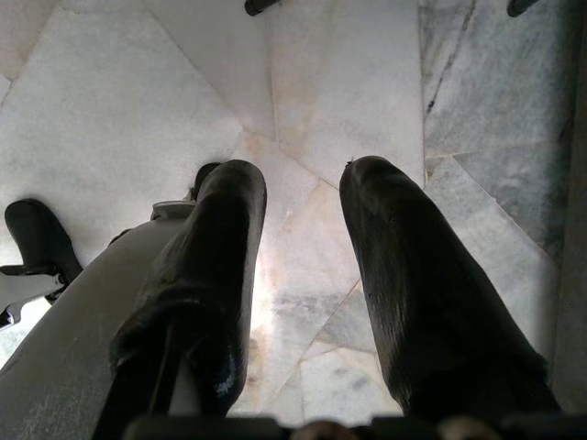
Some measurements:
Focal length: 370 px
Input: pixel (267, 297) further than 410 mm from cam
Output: yep
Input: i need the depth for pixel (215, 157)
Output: 624 mm
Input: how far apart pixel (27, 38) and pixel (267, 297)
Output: 570 mm
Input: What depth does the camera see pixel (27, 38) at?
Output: 565 mm
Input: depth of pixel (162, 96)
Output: 597 mm
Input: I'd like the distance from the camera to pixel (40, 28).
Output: 564 mm
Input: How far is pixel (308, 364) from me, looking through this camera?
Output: 725 mm
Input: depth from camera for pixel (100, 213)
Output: 621 mm
